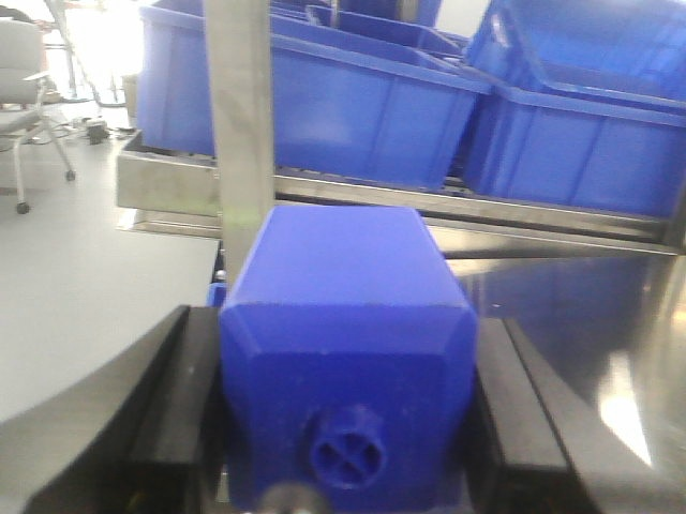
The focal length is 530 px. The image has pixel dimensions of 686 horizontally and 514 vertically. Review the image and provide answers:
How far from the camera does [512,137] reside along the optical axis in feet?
2.351

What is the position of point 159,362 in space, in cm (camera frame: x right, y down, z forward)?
(-2.9, 2.2, 9.1)

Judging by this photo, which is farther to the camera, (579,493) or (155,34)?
(155,34)

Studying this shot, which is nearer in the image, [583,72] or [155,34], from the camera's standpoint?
[155,34]

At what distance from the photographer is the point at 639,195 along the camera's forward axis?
77.6cm

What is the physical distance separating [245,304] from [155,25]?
61.0 centimetres

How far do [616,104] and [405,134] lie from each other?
280 mm

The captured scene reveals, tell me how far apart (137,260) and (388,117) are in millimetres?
1562

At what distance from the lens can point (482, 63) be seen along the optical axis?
856 mm

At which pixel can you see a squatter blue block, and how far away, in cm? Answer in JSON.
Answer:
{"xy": [343, 322], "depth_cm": 8.0}

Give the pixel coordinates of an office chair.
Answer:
(21,96)

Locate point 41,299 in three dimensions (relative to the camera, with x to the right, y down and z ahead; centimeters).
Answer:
(-94.2, 21.7, 176.0)

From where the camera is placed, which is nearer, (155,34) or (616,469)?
(616,469)

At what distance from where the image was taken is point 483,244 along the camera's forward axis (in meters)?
0.710

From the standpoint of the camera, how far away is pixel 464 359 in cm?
8.4

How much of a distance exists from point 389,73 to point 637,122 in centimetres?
34.2

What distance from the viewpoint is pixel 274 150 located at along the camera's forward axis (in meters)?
0.726

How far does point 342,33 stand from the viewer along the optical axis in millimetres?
896

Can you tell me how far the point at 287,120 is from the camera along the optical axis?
70.9 cm
